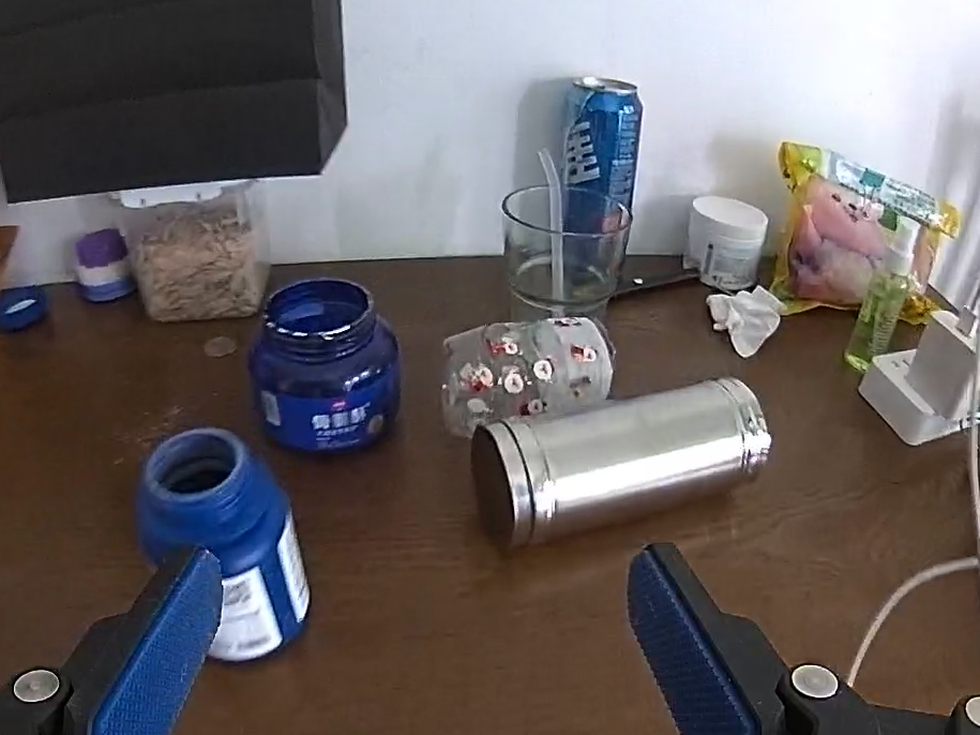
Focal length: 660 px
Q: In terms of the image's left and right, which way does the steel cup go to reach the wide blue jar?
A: Left
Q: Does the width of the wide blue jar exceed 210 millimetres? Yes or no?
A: No
